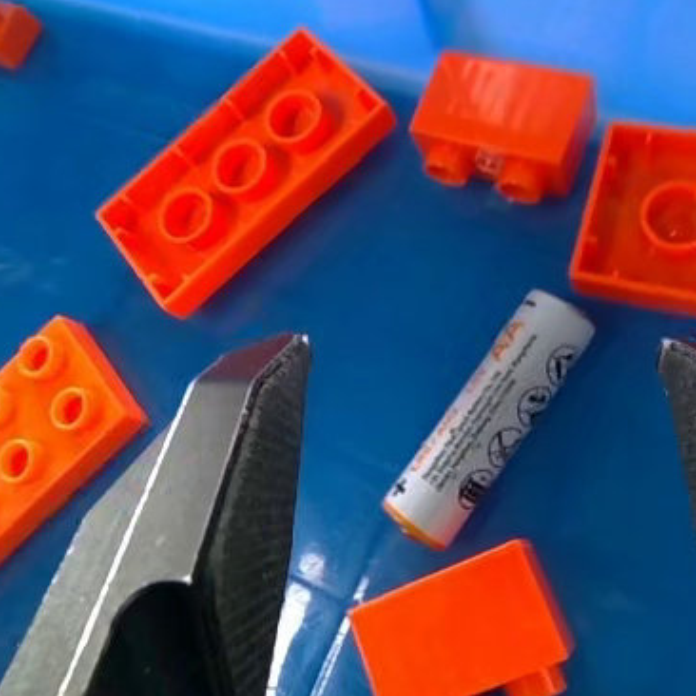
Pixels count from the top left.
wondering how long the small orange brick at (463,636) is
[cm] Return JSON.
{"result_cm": 3.2}
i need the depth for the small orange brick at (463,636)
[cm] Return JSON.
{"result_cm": 12.0}
